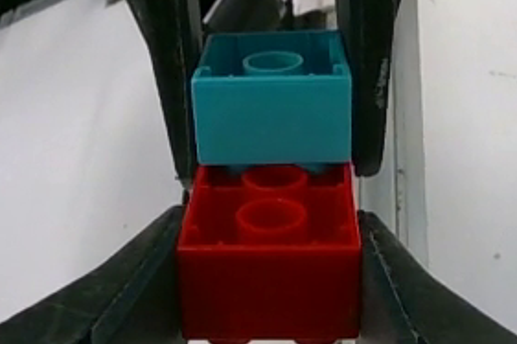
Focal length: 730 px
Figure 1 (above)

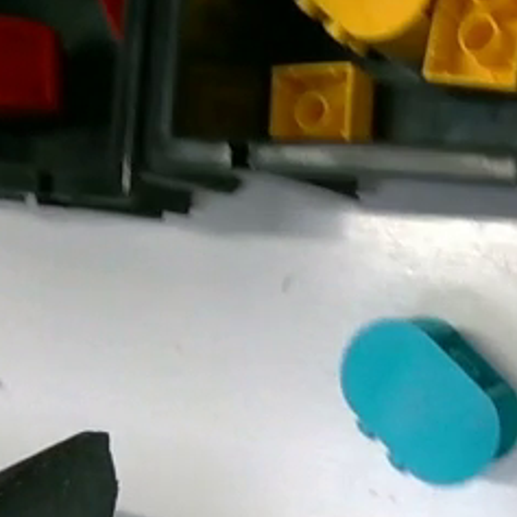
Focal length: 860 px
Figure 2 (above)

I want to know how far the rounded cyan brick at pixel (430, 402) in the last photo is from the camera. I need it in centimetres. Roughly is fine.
It's roughly 28 cm from the lens.
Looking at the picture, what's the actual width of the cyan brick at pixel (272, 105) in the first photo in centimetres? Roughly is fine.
3 cm or so.
